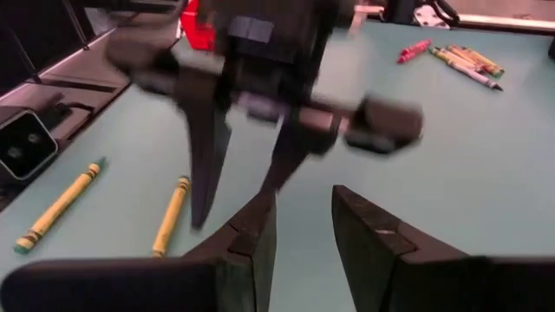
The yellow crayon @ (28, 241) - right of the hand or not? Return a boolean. False
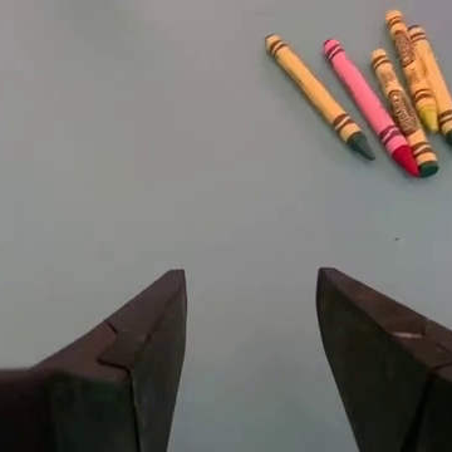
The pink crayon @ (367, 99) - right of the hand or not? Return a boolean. True
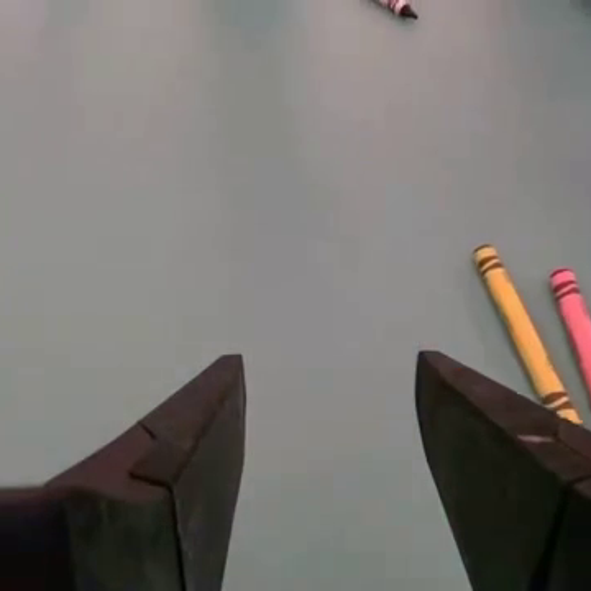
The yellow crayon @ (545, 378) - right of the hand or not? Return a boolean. True
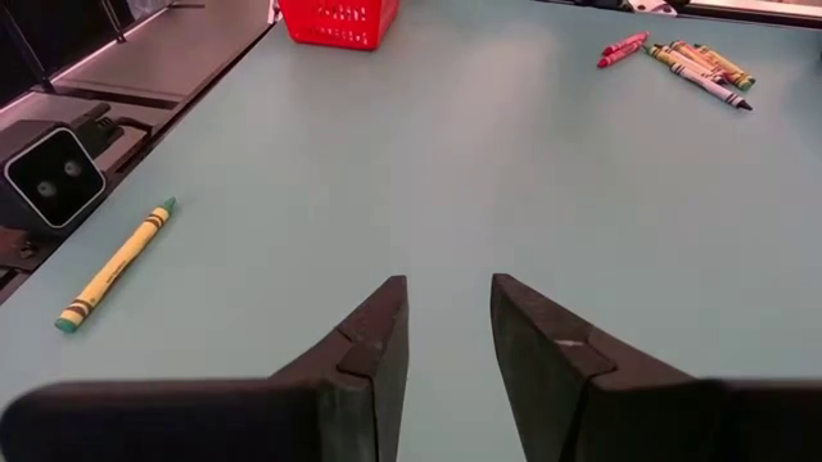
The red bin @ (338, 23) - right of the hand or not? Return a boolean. False
